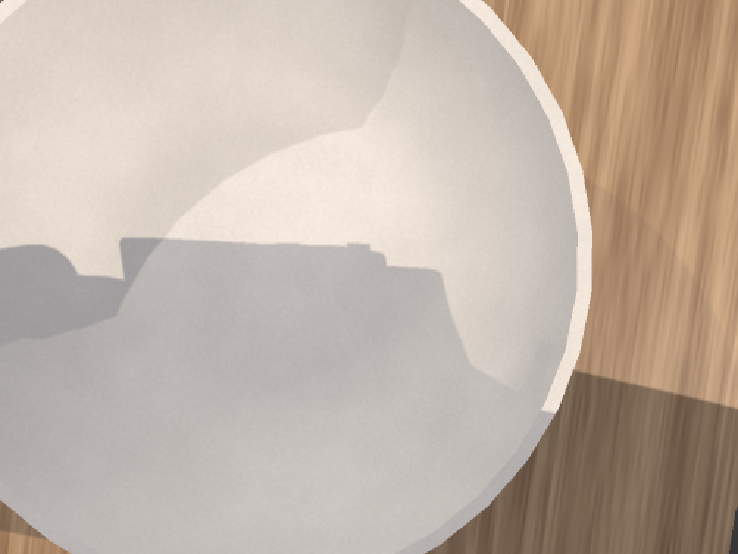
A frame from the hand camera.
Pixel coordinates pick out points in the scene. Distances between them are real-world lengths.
(1) Calculate the distance from the spot at pixel x=537, y=112 to the spot at pixel x=547, y=406.
Solution: Around 6 centimeters, point to point.
(2) Is the bowl at pixel x=249, y=259 nearer than 10 centimeters to the camera or not? Return a boolean.
Solution: false
(3) Is the spot at pixel x=606, y=544 more distant from the camera than 10 centimeters? Return a boolean.
Solution: true
(4) Is distance camera to the spot at pixel x=293, y=488 smaller than 14 centimeters? Return a boolean.
Solution: false
(5) Does the spot at pixel x=672, y=222 or the spot at pixel x=547, y=406 sit farther from the camera?
Solution: It would be the spot at pixel x=672, y=222.
(6) distance the spot at pixel x=606, y=544 and the bowl at pixel x=249, y=259
Solution: Close to 11 centimeters.
